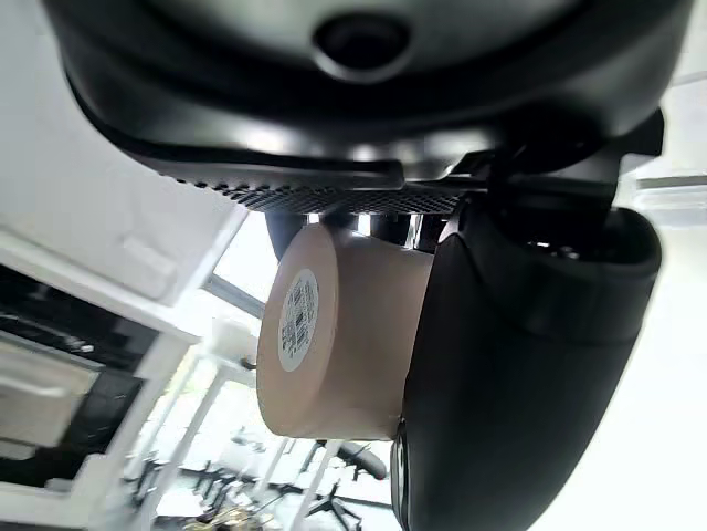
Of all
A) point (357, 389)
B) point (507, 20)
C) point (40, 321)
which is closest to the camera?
point (507, 20)

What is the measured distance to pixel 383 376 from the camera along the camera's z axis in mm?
94

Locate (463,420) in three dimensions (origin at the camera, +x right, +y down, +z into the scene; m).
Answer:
(0.018, 0.028, 0.066)

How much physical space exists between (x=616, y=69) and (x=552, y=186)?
0.018m

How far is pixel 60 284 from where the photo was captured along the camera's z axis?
2.886 feet

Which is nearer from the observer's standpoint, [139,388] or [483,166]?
[483,166]

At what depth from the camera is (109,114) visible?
50 mm

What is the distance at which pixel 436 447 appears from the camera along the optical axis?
0.072 m

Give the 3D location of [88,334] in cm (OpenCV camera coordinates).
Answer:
(-80.0, 15.5, 94.8)

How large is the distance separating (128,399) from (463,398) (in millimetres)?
1240

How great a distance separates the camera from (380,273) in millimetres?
99

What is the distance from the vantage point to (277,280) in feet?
0.417

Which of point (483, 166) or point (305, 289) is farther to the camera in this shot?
point (305, 289)

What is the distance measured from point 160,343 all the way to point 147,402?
19.0 cm

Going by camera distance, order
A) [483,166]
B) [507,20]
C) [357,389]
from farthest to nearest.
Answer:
[357,389] → [483,166] → [507,20]

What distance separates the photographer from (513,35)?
4.1 centimetres

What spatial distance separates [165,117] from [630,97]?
0.066 m

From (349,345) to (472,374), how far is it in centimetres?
3.7

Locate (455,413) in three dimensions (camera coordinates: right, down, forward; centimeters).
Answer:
(1.7, 2.6, 6.7)

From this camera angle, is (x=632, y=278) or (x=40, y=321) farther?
(x=40, y=321)

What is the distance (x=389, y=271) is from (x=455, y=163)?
4.8cm

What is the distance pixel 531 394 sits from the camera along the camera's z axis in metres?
0.061

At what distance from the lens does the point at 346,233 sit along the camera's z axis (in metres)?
0.106
